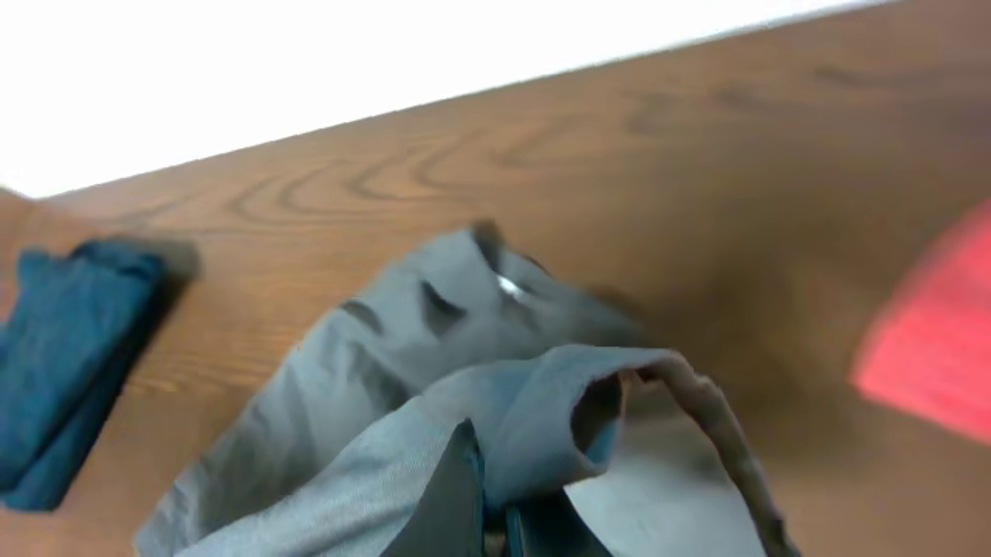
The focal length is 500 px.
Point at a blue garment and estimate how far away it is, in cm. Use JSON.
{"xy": [73, 334], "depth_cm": 60.0}
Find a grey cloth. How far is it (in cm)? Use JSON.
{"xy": [466, 311], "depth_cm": 47.5}
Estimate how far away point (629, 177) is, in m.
0.47
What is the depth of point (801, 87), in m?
0.44
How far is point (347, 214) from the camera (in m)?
0.59
